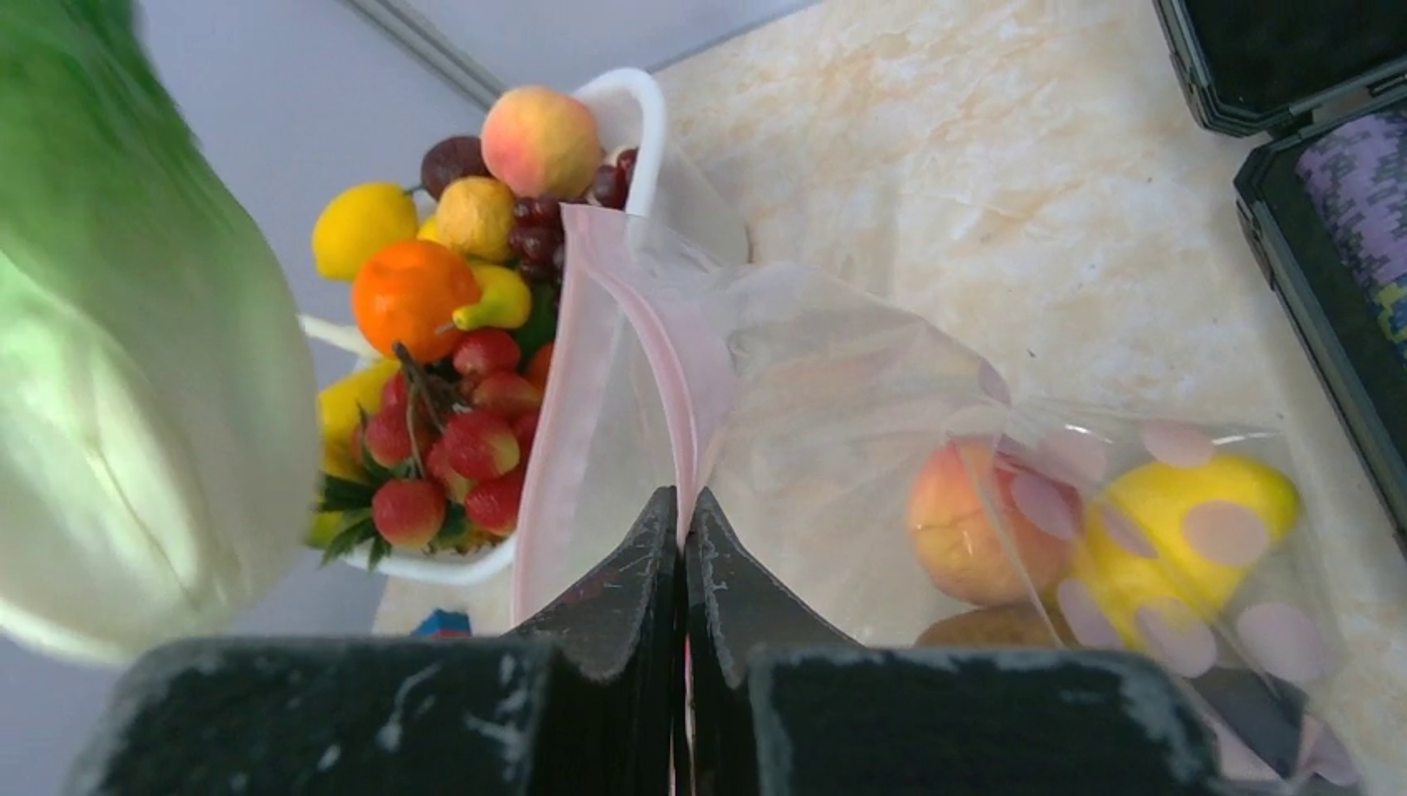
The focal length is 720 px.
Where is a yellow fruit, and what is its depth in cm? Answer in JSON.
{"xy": [369, 219], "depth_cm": 52.4}
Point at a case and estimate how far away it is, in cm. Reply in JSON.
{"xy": [1286, 65], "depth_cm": 30.2}
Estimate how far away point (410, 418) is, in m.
0.385
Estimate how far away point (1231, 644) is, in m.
0.274
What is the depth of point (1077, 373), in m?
0.369
